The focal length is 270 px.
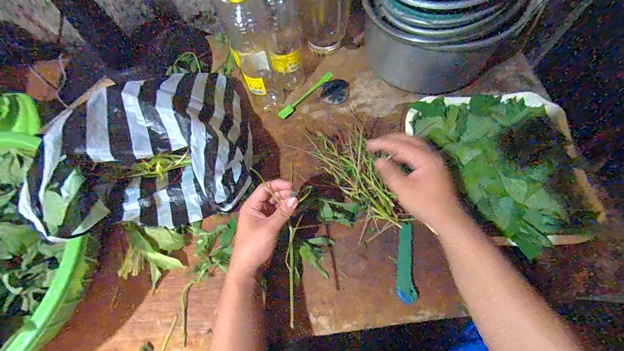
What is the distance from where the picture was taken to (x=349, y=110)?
0.639 metres

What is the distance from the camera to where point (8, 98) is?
1.845 feet

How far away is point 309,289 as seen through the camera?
1.612 ft

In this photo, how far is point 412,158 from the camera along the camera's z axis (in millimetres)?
356

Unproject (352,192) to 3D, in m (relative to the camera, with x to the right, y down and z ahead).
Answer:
(0.081, 0.034, 0.543)

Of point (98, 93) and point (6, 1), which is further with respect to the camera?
point (6, 1)

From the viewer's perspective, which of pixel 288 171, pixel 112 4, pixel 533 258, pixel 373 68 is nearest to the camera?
pixel 533 258

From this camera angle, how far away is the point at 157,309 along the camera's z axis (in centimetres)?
48.8

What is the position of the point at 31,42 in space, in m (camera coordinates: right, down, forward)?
(-0.784, -0.373, 0.752)

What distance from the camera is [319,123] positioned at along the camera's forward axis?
0.633 metres

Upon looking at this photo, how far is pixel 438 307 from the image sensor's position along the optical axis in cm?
46.5

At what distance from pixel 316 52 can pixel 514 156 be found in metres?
0.513

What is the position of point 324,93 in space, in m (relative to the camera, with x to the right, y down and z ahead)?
(0.032, -0.202, 0.659)

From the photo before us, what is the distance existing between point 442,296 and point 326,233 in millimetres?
228

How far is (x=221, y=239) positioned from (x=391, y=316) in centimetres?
34.5

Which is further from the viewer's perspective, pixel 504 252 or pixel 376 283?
pixel 376 283

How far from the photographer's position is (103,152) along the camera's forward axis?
41.4cm

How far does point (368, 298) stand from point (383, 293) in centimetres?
2.9

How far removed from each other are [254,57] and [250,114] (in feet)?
0.425

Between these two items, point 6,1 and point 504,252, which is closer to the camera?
point 504,252

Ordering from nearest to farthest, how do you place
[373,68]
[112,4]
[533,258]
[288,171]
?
[533,258], [288,171], [373,68], [112,4]

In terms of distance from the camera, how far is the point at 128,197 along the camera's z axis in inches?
18.86

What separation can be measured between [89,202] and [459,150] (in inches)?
24.05
